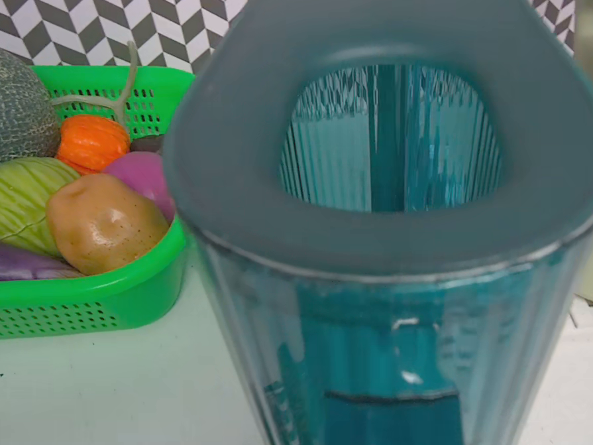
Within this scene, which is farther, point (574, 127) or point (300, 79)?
point (300, 79)

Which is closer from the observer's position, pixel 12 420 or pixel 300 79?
pixel 300 79

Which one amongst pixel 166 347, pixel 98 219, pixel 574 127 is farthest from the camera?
pixel 166 347

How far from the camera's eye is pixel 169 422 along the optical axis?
336 millimetres

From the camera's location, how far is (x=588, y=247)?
0.251 feet

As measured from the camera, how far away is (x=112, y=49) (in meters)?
0.519

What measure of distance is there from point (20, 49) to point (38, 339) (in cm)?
29.8

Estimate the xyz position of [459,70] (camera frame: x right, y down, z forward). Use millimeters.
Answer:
(39, -34, 101)

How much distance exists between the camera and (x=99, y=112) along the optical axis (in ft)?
1.574

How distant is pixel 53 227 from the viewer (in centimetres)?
33.3

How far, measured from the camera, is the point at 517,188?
7.6cm

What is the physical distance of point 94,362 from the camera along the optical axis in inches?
14.51

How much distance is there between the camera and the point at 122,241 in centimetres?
33.1

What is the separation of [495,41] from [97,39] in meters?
0.508

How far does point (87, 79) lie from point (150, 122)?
0.068 metres

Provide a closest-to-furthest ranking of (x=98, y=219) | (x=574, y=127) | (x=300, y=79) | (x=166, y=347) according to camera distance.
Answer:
(x=574, y=127)
(x=300, y=79)
(x=98, y=219)
(x=166, y=347)

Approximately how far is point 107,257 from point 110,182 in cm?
5.0

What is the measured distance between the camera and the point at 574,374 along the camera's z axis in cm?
33.9

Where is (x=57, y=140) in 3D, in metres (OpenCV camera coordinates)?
(-0.209, -0.069, 0.422)

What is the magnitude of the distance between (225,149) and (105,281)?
24.0 cm

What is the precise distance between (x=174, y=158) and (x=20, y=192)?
319 millimetres

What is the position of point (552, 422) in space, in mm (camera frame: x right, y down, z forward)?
(194, 141, 317)
